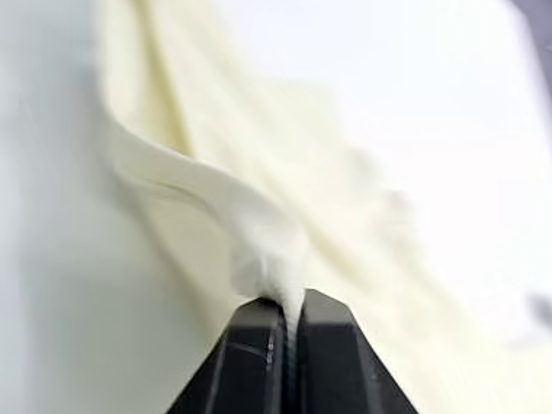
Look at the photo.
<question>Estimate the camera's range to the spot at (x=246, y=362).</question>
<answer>0.066 meters</answer>
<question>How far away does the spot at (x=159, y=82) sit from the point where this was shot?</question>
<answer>0.220 meters</answer>
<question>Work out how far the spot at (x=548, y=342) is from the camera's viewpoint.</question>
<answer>0.359 meters</answer>
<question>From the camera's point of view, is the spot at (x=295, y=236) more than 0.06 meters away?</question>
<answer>yes</answer>
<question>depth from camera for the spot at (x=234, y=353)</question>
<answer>0.067 meters</answer>
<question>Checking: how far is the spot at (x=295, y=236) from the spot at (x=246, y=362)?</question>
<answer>0.034 meters</answer>
